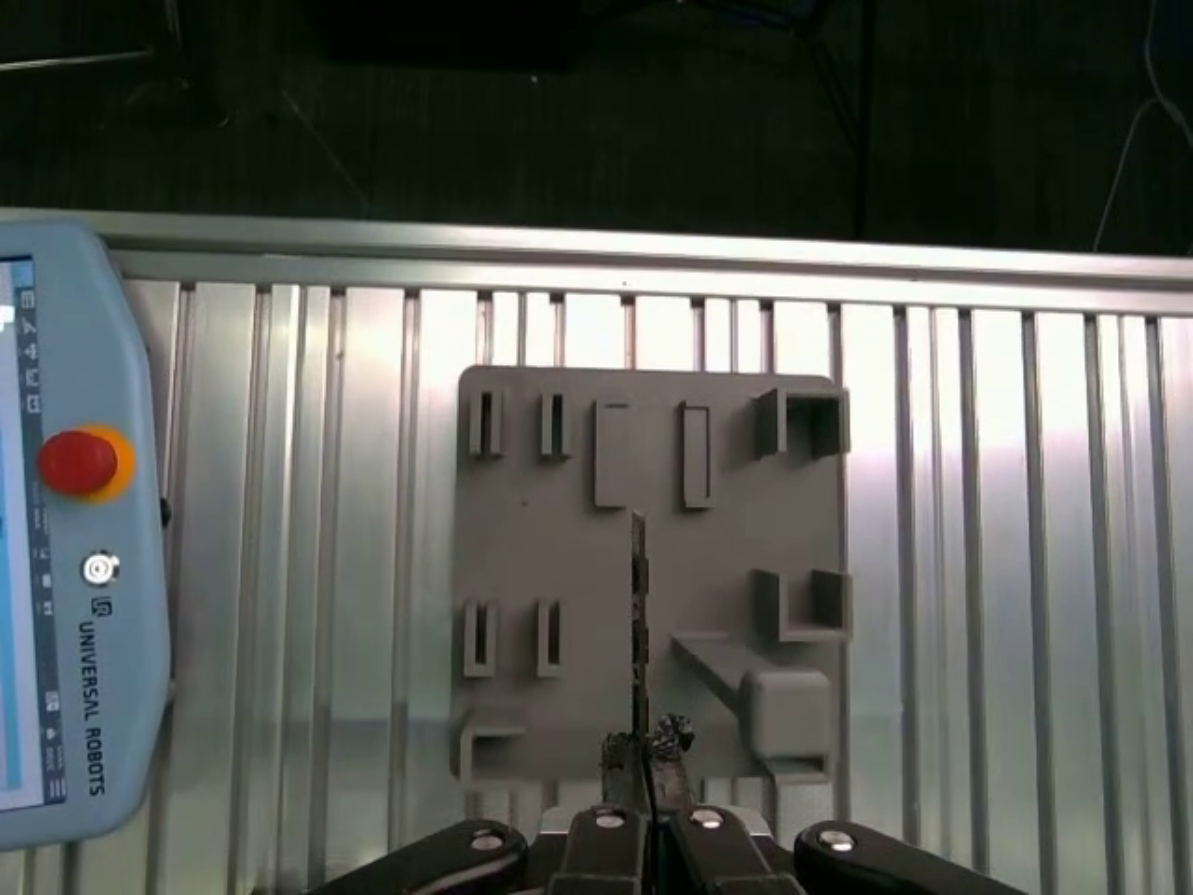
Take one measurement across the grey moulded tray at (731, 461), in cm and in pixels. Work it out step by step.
Real size ≈ 20.0 cm
Edge pixels: (455, 577), (848, 583)
Apparent size = √((848 − 455)² + (583 − 577)²) = 393 px
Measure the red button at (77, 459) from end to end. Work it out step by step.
Real size ≈ 2.8 cm
Edge pixels: (77, 431), (77, 495)
Apparent size = 495 − 431 = 64 px
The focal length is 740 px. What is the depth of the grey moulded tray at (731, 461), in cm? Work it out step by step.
Distance = focal length × real size / apparent size = 740 × 20.0 / 393 = 37.7 cm
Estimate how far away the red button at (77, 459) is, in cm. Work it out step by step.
Distance = focal length × real size / apparent size = 740 × 2.8 / 64 = 32.4 cm
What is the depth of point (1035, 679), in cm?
41.2
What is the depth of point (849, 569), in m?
0.41
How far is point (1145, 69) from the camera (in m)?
1.33
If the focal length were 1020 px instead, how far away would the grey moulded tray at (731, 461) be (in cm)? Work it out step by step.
Distance = focal length × real size / apparent size = 1020 × 20.0 / 393 = 51.9 cm
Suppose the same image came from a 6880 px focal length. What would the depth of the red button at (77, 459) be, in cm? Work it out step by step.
Distance = focal length × real size / apparent size = 6880 × 2.8 / 64 = 301.0 cm
